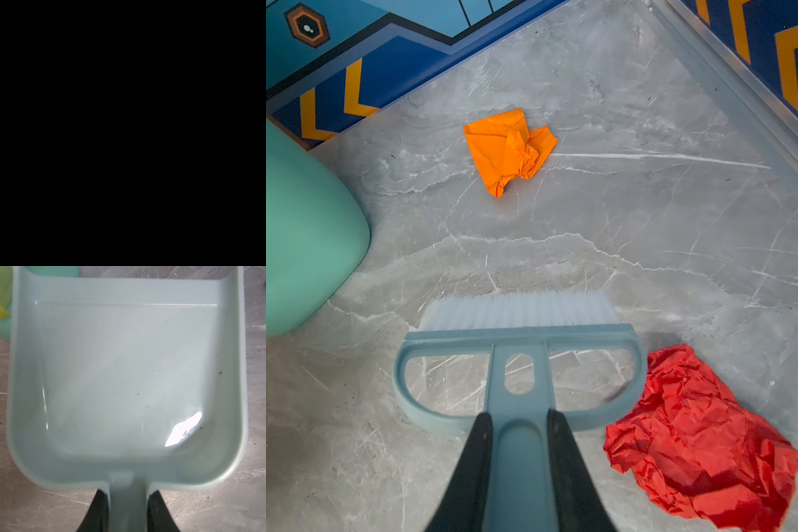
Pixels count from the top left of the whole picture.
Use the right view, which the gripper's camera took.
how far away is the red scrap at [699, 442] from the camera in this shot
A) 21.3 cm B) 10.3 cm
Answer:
A
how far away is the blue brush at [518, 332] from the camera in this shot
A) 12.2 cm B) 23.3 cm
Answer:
A
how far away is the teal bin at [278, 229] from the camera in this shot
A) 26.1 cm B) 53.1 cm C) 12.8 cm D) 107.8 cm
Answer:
A
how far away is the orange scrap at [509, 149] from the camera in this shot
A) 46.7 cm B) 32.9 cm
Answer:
B
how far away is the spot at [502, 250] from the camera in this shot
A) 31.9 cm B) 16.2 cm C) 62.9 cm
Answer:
A
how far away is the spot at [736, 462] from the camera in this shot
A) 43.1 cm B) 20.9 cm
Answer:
B
